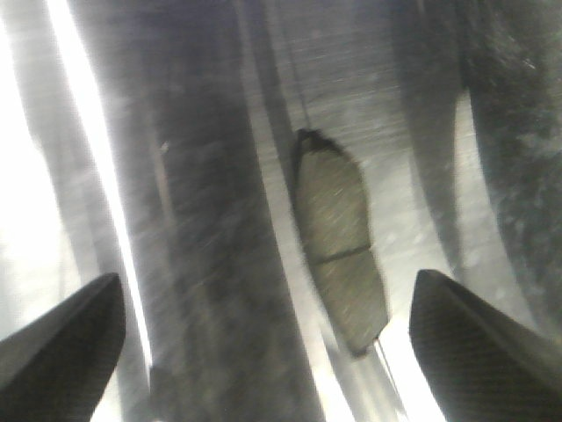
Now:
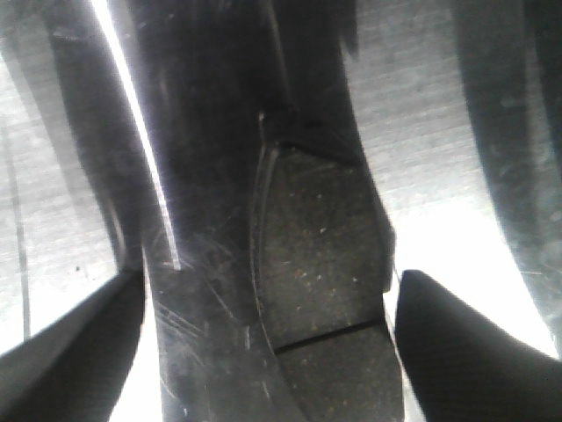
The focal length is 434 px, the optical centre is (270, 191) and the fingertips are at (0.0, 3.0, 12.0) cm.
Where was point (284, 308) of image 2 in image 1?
[322, 235]
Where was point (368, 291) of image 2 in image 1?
[365, 226]
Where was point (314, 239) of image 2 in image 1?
[336, 195]
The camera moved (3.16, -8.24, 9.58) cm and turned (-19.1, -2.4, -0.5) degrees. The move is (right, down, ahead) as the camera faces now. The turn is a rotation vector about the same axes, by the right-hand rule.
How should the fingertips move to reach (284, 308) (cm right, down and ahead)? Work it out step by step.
In image 1: (322, 235)
Lens distortion: small
With the camera's turn undone = (322, 235) rotated by (19.1, 2.4, 0.5) degrees = (342, 89)
Disparity in y = 89 - 308 = -219 px
Pixels from centre = 89 - 191 = -102 px
Depth = (focal length * move down - pixels from centre * move ahead) / disparity = (434 * (-8.24) - (-102) * 9.58) / (-219) = (-3576.16 - (-977.16)) / (-219) = -2599 / (-219) = 11.9 cm
Right of the camera = (x - centre x) * depth / focal length = (284 - 270) * 11.9 / 434 = 0.4 cm
Down from the camera = (y - centre y) * depth / focal length = (308 - 191) * 11.9 / 434 = 3.2 cm
From the fingertips = (right, down, depth) - fingertips = (0.4, 3.2, 11.9) - (0.0, 3.0, 12.0) = (0.4, 0.2, -0.1) cm
If I closed now, would that point be between the fingertips? yes
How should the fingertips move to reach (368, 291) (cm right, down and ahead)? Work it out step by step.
In image 1: (365, 226)
Lens distortion: small
With the camera's turn undone = (365, 226) rotated by (19.1, 2.4, 0.5) degrees = (388, 79)
Disparity in y = 79 - 291 = -212 px
Pixels from centre = 79 - 191 = -112 px
Depth = (focal length * move down - pixels from centre * move ahead) / disparity = (434 * (-8.24) - (-112) * 9.58) / (-212) = (-3576.16 - (-1072.96)) / (-212) = -2503.2 / (-212) = 11.8 cm
Right of the camera = (x - centre x) * depth / focal length = (368 - 270) * 11.8 / 434 = 2.7 cm
Down from the camera = (y - centre y) * depth / focal length = (291 - 191) * 11.8 / 434 = 2.7 cm
From the fingertips = (right, down, depth) - fingertips = (2.7, 2.7, 11.8) - (0.0, 3.0, 12.0) = (2.7, -0.3, -0.2) cm
If I closed now, would that point be between the fingertips? maybe
